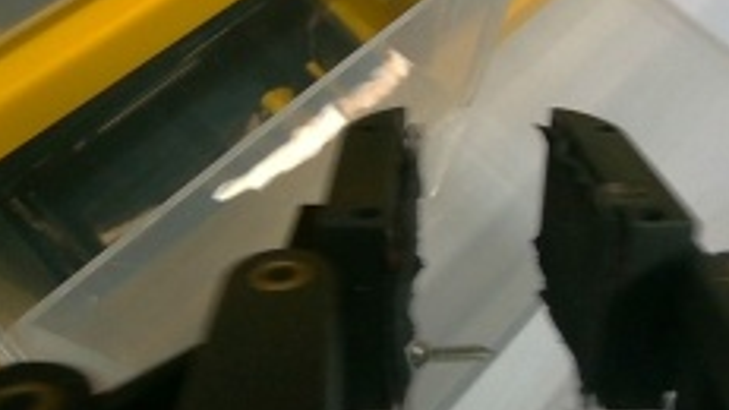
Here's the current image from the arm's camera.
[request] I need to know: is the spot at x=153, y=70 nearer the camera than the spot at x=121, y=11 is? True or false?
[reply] false
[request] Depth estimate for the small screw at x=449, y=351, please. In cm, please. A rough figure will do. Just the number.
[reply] 20
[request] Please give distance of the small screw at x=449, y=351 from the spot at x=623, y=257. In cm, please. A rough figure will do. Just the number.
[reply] 13
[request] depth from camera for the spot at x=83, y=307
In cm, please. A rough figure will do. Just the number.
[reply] 11
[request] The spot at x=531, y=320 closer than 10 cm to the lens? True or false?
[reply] false
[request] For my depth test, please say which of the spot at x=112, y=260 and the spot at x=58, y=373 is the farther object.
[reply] spot at x=112, y=260
